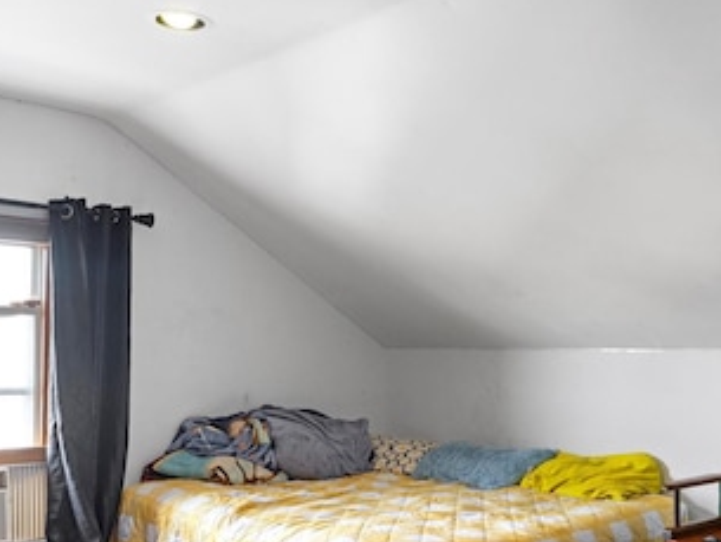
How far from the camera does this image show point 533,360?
4619mm

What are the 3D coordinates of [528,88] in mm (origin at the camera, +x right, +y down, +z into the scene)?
(535, -577, 2945)

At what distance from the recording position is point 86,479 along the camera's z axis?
4.20 meters

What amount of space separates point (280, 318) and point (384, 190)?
1.39 metres

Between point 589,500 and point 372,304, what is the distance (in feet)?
5.60

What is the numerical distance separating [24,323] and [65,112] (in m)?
0.98

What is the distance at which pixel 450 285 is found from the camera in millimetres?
4390

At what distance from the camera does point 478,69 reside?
2978 mm

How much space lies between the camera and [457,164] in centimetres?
348

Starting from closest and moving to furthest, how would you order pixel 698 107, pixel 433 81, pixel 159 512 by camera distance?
pixel 698 107 → pixel 433 81 → pixel 159 512

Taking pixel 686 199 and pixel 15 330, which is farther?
pixel 15 330

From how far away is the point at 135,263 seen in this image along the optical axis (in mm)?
4565

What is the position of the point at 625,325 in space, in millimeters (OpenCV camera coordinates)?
(1159, 238, 3990)

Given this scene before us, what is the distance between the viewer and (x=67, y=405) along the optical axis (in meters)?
4.21

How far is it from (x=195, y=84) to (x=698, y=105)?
204 cm

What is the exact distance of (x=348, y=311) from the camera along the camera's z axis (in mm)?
5280

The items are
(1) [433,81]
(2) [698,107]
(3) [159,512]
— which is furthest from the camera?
(3) [159,512]

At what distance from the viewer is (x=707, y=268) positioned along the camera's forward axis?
3.34m

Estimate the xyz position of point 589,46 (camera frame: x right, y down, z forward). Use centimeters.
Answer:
(66, -65, 266)

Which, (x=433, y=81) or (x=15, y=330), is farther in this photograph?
(x=15, y=330)

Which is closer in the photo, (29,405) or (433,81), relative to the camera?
(433,81)

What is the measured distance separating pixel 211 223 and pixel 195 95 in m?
1.03

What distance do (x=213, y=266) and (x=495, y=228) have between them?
1.68 m
